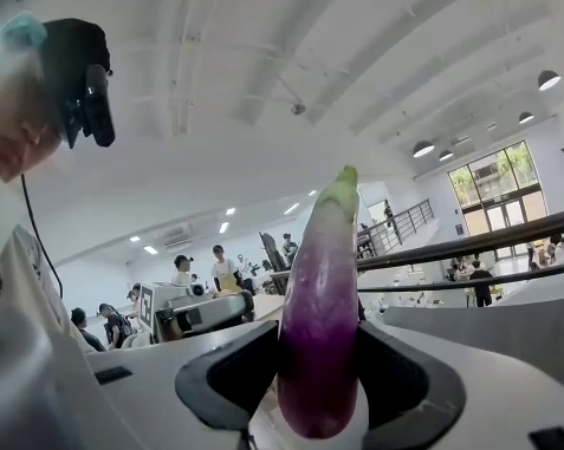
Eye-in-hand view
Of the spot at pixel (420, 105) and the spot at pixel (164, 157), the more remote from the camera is the spot at pixel (420, 105).
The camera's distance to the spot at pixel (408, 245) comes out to 456 centimetres.
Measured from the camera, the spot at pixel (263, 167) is 309 centimetres away.
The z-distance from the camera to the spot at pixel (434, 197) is 524 centimetres.
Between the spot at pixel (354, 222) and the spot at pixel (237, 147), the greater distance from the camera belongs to the spot at pixel (237, 147).
